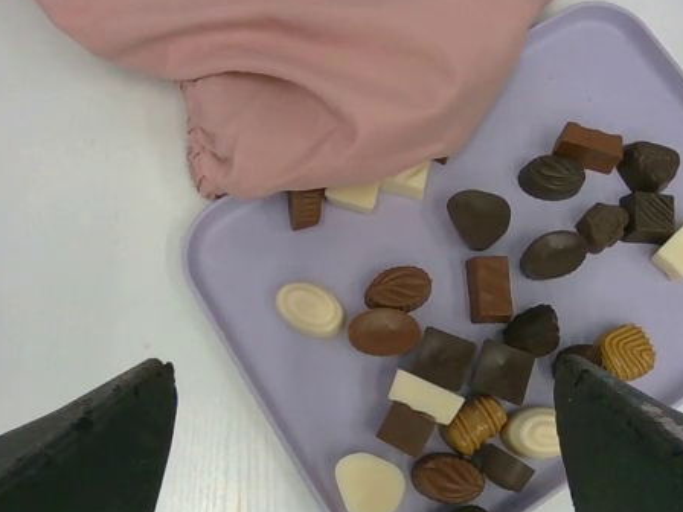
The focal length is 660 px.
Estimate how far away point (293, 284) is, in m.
0.34
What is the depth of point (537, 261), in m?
0.35
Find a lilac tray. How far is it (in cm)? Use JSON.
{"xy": [596, 75], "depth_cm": 39.4}
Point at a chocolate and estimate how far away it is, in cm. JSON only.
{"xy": [476, 208], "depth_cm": 34.6}
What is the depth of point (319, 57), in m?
0.32
